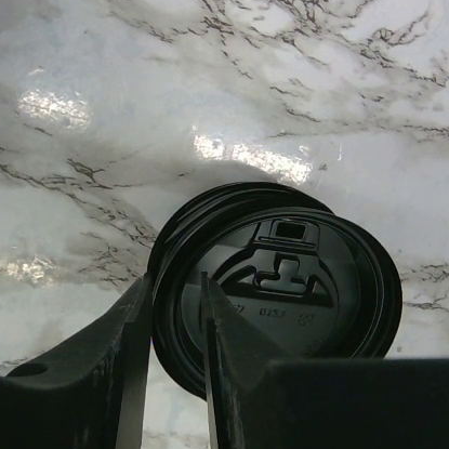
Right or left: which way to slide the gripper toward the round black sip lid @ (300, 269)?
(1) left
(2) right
2
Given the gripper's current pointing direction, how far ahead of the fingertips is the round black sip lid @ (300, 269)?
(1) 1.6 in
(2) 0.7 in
2
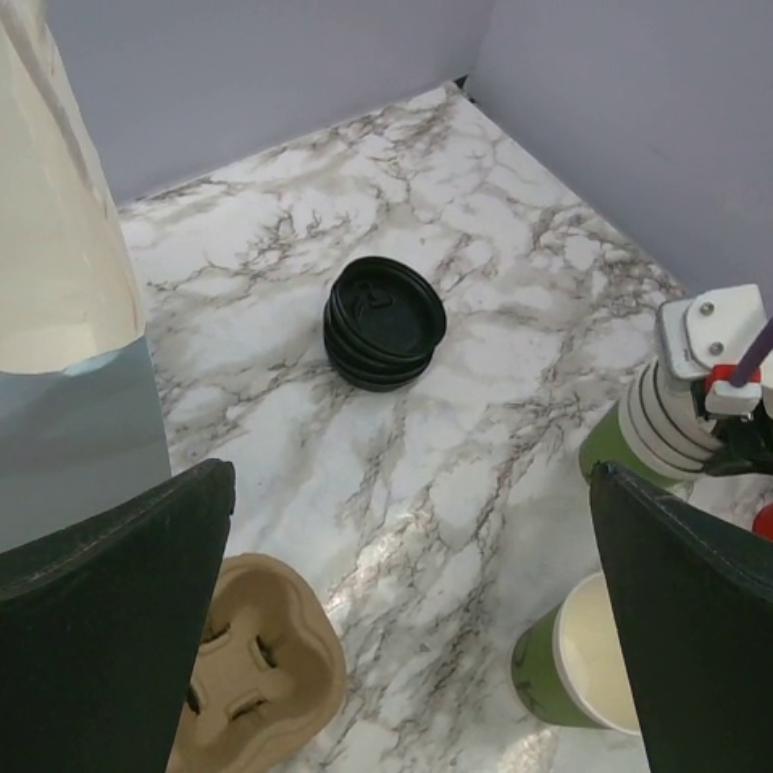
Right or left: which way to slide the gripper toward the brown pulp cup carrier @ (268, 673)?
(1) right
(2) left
2
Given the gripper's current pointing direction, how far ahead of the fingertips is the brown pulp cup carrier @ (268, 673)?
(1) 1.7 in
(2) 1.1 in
2
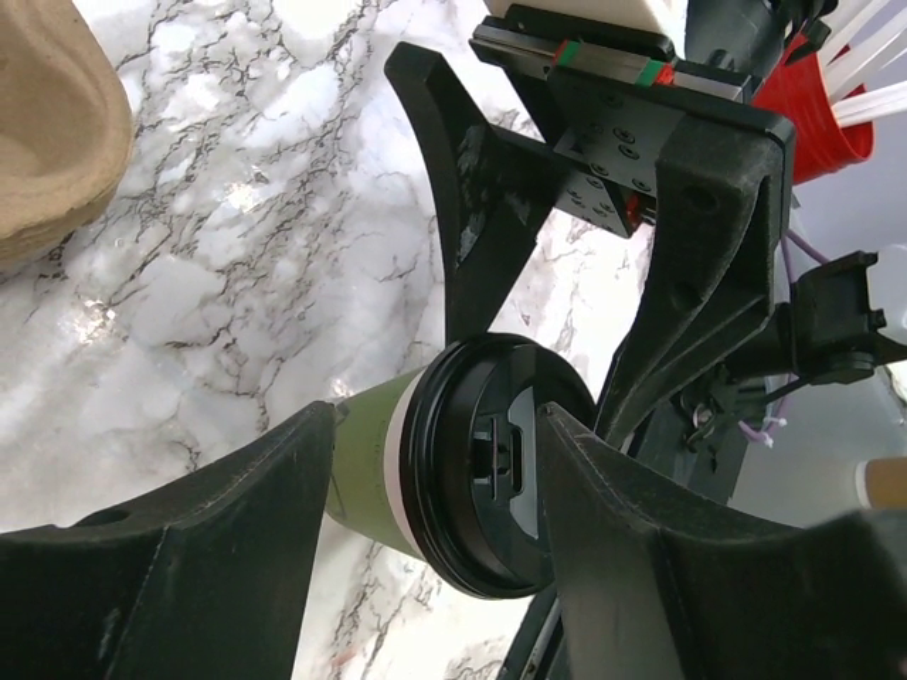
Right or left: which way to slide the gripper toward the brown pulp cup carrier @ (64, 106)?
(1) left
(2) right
1
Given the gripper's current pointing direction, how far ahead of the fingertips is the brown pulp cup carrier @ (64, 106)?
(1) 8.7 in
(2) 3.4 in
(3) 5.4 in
2
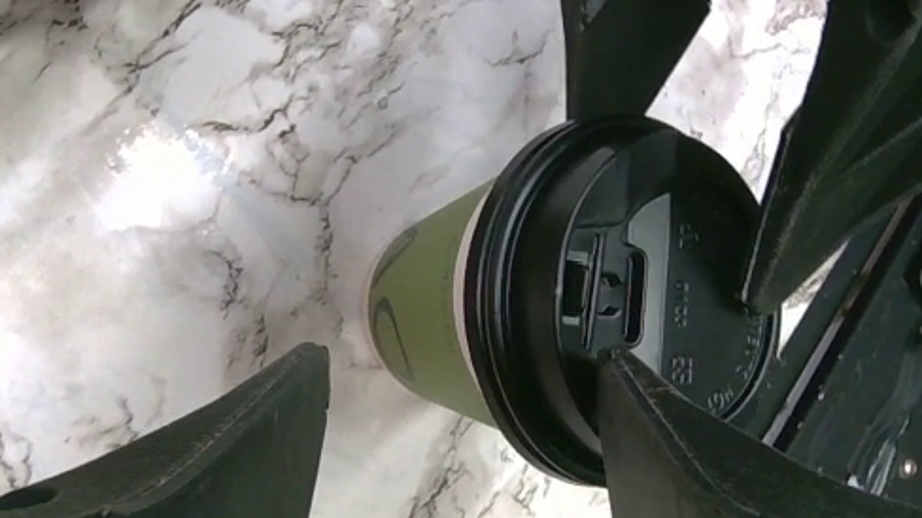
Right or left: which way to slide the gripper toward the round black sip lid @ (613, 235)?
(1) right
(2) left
1
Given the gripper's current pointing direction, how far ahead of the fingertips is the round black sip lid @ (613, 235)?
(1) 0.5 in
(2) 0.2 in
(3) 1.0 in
3
